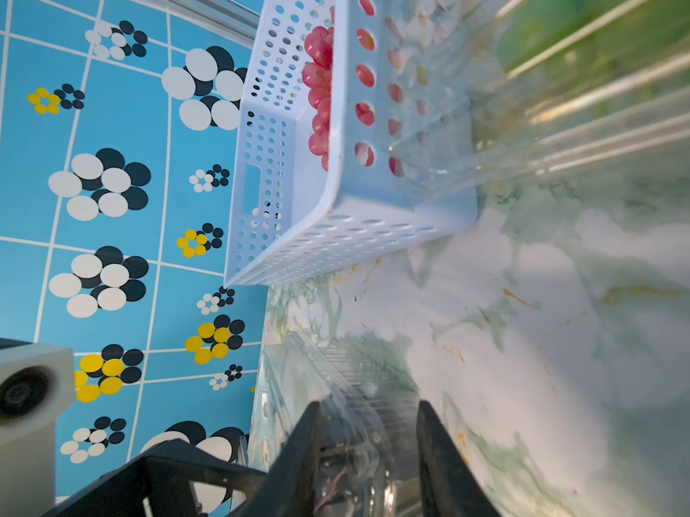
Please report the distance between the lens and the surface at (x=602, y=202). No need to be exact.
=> 10 cm.
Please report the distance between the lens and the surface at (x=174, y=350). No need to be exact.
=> 54 cm.
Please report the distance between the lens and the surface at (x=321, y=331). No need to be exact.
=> 29 cm.
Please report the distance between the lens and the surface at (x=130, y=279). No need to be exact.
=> 50 cm.
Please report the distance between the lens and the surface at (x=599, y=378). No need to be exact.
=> 9 cm.
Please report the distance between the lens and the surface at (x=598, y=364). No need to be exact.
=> 9 cm.
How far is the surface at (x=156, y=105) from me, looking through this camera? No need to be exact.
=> 47 cm.
